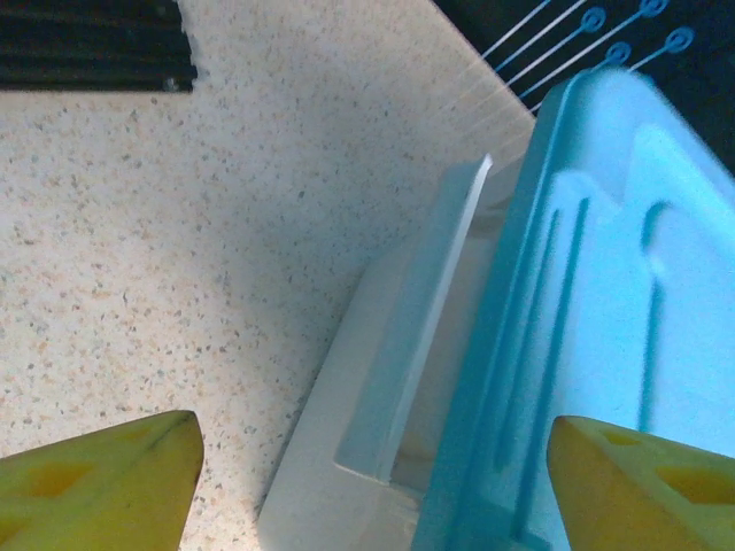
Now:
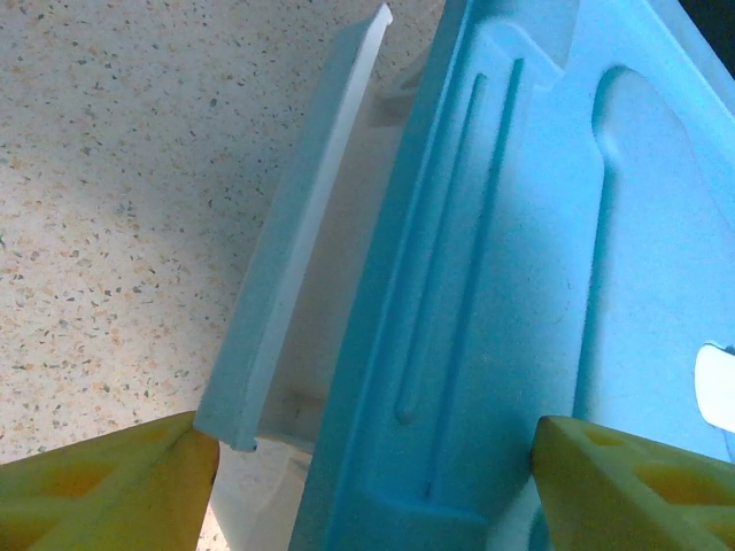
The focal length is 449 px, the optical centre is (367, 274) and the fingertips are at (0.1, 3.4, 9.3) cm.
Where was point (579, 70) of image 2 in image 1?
[631, 206]
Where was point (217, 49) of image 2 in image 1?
[309, 151]
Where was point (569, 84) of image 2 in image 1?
[624, 216]
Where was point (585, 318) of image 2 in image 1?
[640, 408]
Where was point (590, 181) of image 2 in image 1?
[642, 297]
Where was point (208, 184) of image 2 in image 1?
[290, 262]
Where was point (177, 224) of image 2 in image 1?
[262, 294]
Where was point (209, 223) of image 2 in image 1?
[288, 295]
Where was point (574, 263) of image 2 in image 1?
[630, 360]
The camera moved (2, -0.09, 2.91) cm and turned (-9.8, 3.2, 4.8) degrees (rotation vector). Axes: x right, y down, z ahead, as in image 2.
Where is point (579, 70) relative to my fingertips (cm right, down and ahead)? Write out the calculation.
In image 1: (631, 206)
Lens distortion: small
With the camera's turn undone = (631, 206) rotated by (9.8, -3.2, -4.8) degrees = (599, 106)
Parallax in y = 106 - 70 = 36 px
Pixels from centre = 106 - 274 = -168 px
Depth = (focal length * move down - pixels from centre * move ahead) / parallax = (449 * (-0.09) - (-168) * 2.91) / 36 = (-40.41 - (-488.88)) / 36 = 448.47 / 36 = 12.5 cm
Right of the camera ~ 6.0 cm
Down from the camera ~ -5.8 cm
Offset = (right, down, depth) - fingertips = (6.0, -5.8, 12.5) - (0.1, 3.4, 9.3) = (5.9, -9.2, 3.2) cm
Would closing now pinch that exact spot? no
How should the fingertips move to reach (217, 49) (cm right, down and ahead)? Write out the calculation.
In image 1: (309, 151)
Lens distortion: small
With the camera's turn undone = (309, 151) rotated by (9.8, -3.2, -4.8) degrees = (264, 69)
Parallax in x = 264 - 217 = 47 px
Pixels from centre = 264 - 367 = -103 px
Depth = (focal length * move right - pixels from centre * move ahead) / parallax = (449 * 2 - (-103) * 2.91) / 47 = (898 - (-299.73)) / 47 = 1197.73 / 47 = 25.5 cm
Right of the camera = (x - centre x) * depth / focal length = (217 - 367) * 25.5 / 449 = -8.5 cm
Down from the camera = (y - centre y) * depth / focal length = (49 - 274) * 25.5 / 449 = -12.8 cm
Offset = (right, down, depth) - fingertips = (-8.5, -12.8, 25.5) - (0.1, 3.4, 9.3) = (-8.6, -16.2, 16.2) cm
Would closing now pinch that exact spot? no
